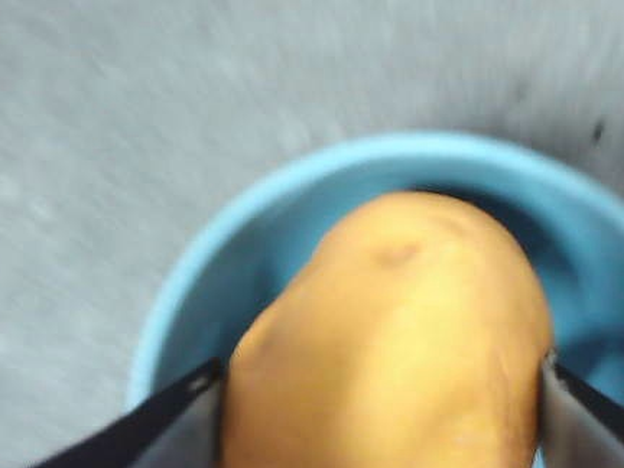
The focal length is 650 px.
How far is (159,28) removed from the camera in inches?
8.29

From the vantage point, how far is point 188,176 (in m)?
0.205

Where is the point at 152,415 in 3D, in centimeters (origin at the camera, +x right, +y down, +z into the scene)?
(-2.5, 2.9, 10.5)

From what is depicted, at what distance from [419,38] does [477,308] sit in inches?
4.21

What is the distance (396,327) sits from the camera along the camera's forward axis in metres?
0.106

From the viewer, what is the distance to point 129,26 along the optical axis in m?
0.213

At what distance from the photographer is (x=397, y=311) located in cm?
10.7

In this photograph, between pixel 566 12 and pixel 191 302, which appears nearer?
pixel 191 302

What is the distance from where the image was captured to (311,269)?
0.125 metres

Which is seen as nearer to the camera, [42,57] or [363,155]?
[363,155]

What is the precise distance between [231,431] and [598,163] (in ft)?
0.408

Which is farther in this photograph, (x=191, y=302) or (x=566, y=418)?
(x=191, y=302)

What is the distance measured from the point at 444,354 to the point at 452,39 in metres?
0.115

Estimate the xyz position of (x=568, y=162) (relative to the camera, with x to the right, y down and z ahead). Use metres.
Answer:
(0.072, -0.020, 0.178)

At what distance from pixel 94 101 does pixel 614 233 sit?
16.0 centimetres

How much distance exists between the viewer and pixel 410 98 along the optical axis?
19.0cm

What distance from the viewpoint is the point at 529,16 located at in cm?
18.3

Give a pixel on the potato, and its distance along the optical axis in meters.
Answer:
(384, 383), 0.101 meters
